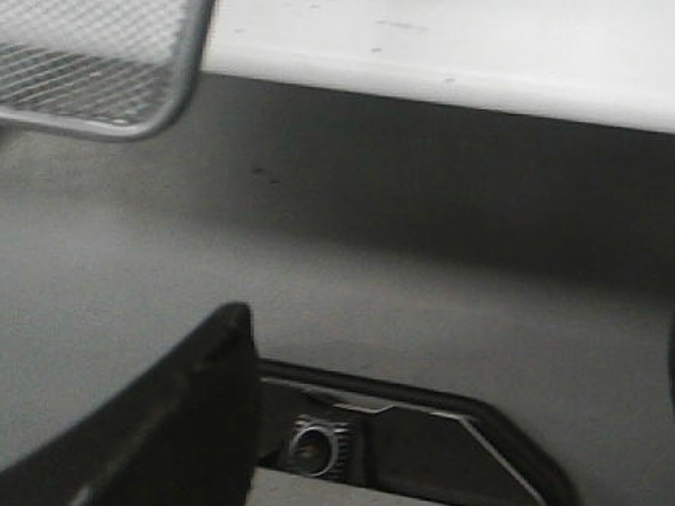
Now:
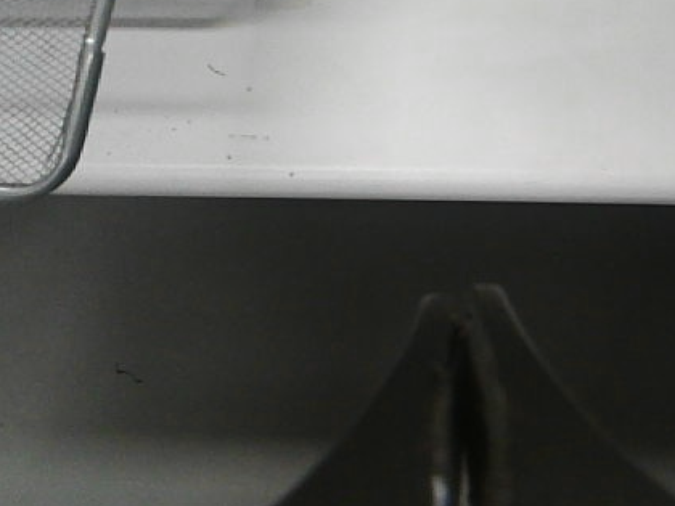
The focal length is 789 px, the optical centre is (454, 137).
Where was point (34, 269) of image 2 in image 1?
hidden
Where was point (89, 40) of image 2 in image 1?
out of view
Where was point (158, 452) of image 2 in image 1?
[292, 248]
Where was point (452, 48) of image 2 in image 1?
out of view
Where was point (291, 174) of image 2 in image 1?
[453, 81]
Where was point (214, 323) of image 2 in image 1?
[348, 135]
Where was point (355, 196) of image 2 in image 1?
[529, 116]
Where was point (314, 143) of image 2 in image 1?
[484, 44]
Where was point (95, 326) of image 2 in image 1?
[237, 122]
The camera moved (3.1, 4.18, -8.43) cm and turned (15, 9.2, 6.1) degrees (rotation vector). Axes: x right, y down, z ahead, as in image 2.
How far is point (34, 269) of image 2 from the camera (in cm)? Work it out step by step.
In image 1: hidden, so can't triangulate
Depth ≈ 113.8 cm
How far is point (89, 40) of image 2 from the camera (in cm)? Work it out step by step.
In image 1: out of view, so can't triangulate
Depth ≈ 26.4 cm
